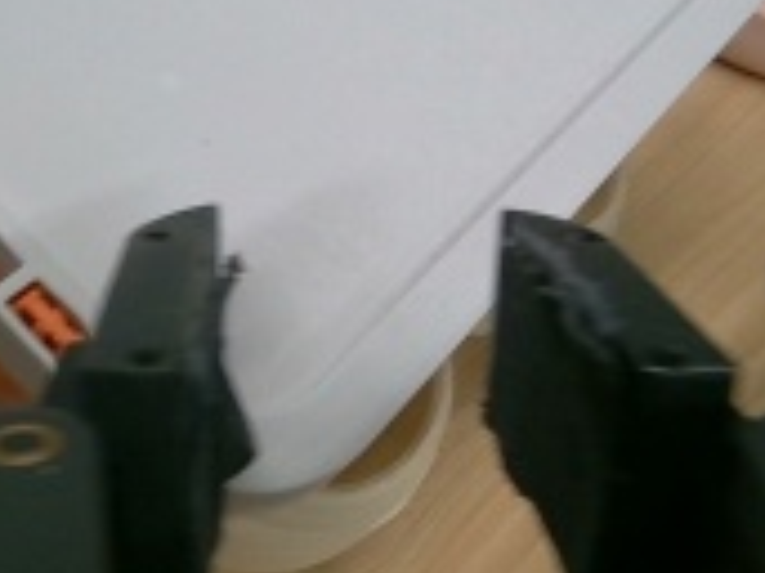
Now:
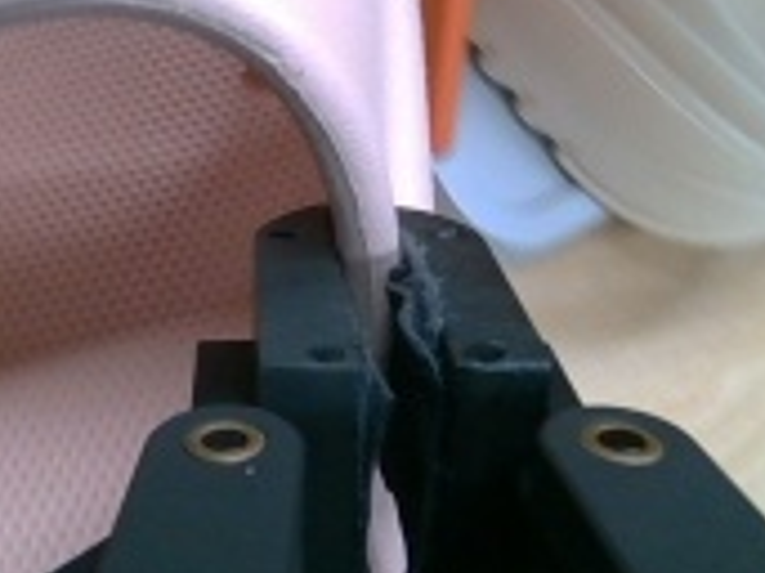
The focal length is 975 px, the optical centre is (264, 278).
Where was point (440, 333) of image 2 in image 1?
on the gripper
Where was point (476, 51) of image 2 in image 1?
hidden
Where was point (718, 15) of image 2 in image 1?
hidden
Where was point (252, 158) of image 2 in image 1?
out of view
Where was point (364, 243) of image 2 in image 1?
moved
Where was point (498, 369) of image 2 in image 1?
on the gripper
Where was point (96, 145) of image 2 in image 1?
out of view
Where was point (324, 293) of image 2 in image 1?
on the gripper
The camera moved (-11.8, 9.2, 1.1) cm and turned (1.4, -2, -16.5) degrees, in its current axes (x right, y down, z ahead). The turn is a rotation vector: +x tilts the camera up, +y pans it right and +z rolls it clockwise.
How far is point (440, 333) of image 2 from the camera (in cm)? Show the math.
Match in image 1: it moves with the camera, so can't triangulate
Depth ≈ 8.3 cm
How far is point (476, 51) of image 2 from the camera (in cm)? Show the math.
Match in image 1: hidden, so can't triangulate
Depth ≈ 25.4 cm
